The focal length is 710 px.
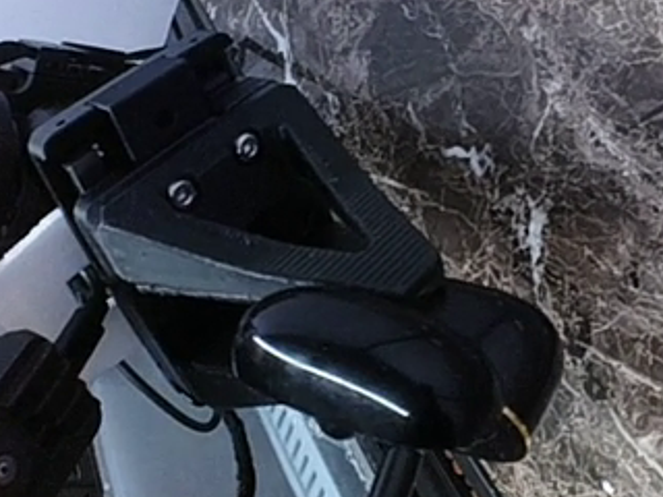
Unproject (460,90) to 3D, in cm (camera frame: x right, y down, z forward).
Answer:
(5.2, -6.4, 27.8)

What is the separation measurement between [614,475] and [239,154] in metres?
0.150

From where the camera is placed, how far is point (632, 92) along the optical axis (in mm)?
205

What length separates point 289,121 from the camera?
179 millimetres

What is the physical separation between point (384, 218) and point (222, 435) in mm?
356

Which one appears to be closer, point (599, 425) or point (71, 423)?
point (71, 423)

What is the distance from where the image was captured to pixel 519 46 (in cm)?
25.1

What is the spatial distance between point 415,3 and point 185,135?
169 millimetres

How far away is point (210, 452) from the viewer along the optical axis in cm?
48.9

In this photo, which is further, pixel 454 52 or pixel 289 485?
pixel 289 485

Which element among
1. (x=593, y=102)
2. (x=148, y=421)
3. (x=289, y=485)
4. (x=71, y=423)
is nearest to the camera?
(x=71, y=423)

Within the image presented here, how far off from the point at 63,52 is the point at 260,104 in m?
0.154

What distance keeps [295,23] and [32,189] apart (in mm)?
226

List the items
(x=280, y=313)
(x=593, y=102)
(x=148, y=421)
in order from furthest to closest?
(x=148, y=421) > (x=593, y=102) > (x=280, y=313)

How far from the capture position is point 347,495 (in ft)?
1.084

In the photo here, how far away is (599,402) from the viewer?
0.695 feet

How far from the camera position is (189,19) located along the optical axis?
592mm

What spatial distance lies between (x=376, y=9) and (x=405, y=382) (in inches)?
10.49

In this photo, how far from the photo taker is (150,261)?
161mm

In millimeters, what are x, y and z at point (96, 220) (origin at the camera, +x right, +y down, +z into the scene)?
(-56, -6, 163)

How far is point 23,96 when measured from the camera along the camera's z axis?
0.902 feet

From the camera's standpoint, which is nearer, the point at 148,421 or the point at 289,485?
the point at 289,485

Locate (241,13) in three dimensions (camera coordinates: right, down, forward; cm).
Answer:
(-6.7, -16.7, 48.8)
